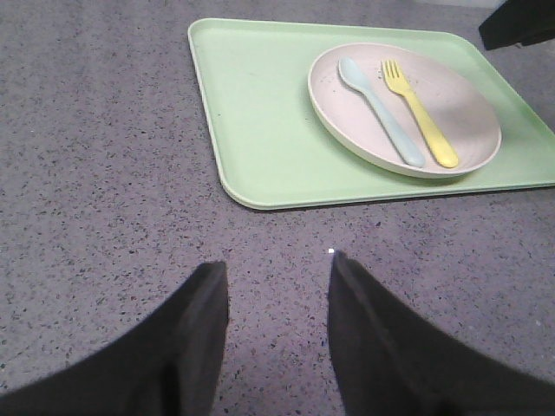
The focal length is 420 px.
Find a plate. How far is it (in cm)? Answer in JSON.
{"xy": [460, 110], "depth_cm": 46.7}
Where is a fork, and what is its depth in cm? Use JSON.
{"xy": [442, 151], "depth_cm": 41.1}
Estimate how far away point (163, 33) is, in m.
0.47
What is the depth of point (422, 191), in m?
0.37
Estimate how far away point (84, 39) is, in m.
0.43
